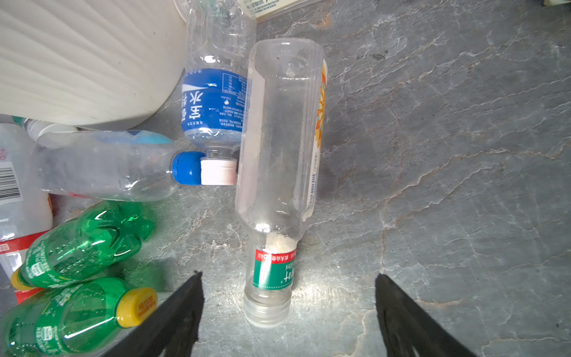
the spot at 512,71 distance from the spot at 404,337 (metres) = 0.219
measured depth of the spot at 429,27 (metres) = 0.184
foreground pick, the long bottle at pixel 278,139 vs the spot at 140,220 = long bottle at pixel 278,139
